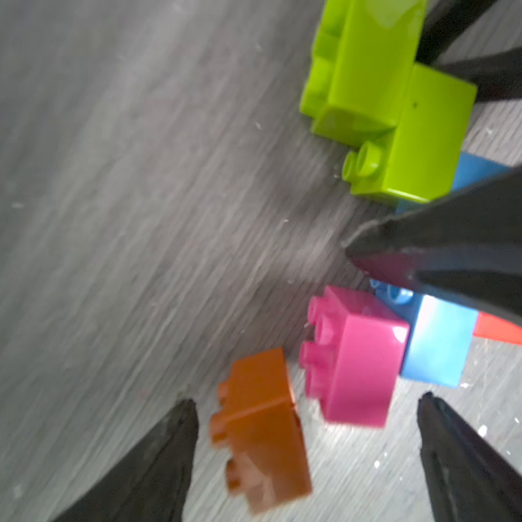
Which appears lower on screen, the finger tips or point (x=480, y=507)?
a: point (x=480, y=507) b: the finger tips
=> a
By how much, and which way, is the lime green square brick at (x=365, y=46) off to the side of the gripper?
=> right by 1.6cm
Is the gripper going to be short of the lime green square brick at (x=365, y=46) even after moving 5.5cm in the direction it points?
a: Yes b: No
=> b
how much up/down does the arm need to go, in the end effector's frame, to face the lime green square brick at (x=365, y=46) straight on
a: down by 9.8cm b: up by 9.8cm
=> b
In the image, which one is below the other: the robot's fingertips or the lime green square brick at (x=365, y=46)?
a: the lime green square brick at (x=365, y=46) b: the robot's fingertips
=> b
